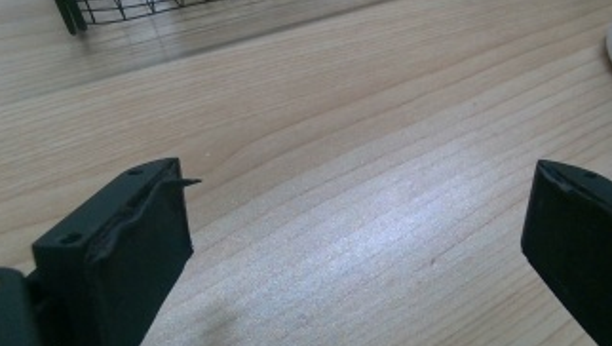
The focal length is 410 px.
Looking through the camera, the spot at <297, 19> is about 214 mm away.
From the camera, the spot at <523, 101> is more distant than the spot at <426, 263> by 48 mm.
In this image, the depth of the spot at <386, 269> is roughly 143 mm.
